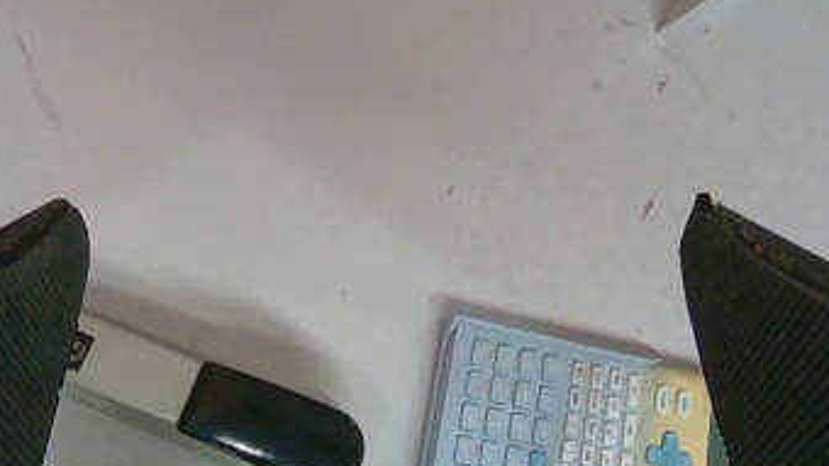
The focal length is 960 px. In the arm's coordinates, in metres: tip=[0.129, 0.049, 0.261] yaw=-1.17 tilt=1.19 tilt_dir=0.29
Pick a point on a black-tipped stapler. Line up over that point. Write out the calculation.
Black-tipped stapler: at (259, 425)
Spot straight below the gripper: (221, 335)
Gap right in the picture ≈ 0.010 m
Gap up in the picture ≈ -0.033 m
Picture right, in the arm's axes = (cos(yaw), sin(yaw)) = (cos(-1.17), sin(-1.17)) = (0.390, -0.921)
Picture up, in the arm's axes = (-sin(yaw), cos(yaw)) = (0.921, 0.390)
Move = gap right × picture right + gap up × picture up = 0.010 × (0.390, -0.921) + (-0.033) × (0.921, 0.390) = (-0.026, -0.022) m
New position = tip + move = (0.129, 0.049) + (-0.026, -0.022) = (0.103, 0.027) m
Length of the move = √((-0.026)² + (-0.022)²) = 0.034 m
Lined up before moving (within 0.02 m)? 0.034 ≥ 0.02, so no
